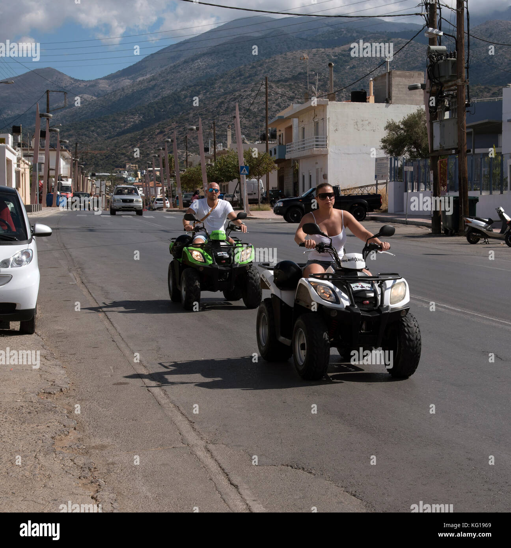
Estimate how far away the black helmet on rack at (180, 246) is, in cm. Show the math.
Edge pixels: (188, 235), (173, 256)
Physical size ≈ 39.8 cm
Size in pixels = √((188 − 173)² + (256 − 235)²) = 26 px
Focal length ≈ 760 px
Depth = focal length × physical size / size in pixels = 760 × 39.8 / 26 = 1163.4 cm
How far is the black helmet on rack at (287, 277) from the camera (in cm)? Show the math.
Edge pixels: (287, 260), (287, 290)
Physical size ≈ 28.4 cm
Size in pixels = 290 − 260 = 30 px
Depth = focal length × physical size / size in pixels = 760 × 28.4 / 30 = 719.5 cm
